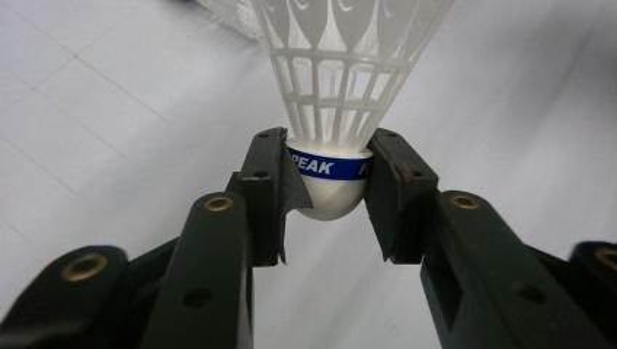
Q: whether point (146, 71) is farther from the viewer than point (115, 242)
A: yes
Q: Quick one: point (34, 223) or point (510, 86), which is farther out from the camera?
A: point (510, 86)
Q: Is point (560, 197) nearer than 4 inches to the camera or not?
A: no
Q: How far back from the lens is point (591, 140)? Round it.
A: 9 inches
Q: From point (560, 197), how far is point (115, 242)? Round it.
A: 11 inches
